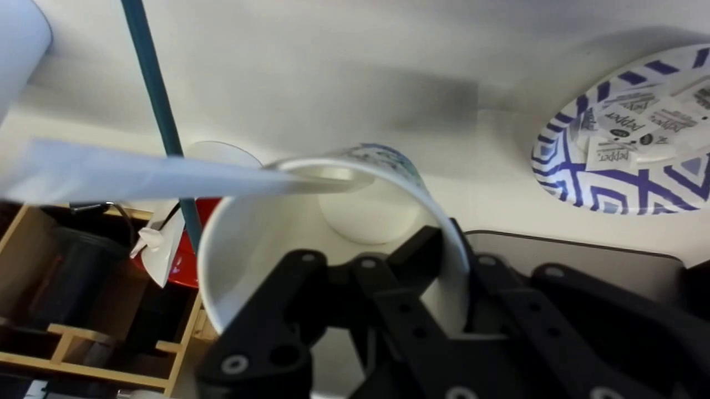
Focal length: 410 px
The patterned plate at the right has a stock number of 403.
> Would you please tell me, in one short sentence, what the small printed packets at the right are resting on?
The small printed packets are resting on a blue and white patterned plate.
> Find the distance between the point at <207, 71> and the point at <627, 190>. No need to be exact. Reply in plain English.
Straight-line distance, the point at <207, 71> to the point at <627, 190>: 30 cm.
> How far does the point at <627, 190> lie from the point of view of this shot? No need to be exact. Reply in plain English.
The camera sees the point at <627, 190> at a depth of 28 cm.
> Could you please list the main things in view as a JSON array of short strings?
["black gripper", "white cup", "patterned plate", "small printed packets", "teal stick", "wooden organizer", "red object", "grey flat object", "white surface"]
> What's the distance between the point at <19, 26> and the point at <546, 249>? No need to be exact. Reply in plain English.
As the crow flies, the point at <19, 26> to the point at <546, 249> is 45 cm.
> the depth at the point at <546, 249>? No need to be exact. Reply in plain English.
The depth of the point at <546, 249> is 40 cm.
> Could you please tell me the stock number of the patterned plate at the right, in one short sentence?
The stock number of the patterned plate is 403.
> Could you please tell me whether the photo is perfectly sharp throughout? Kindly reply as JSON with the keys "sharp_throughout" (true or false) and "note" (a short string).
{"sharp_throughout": false, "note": "Some parts, such as the pale object at the left, look blurry."}
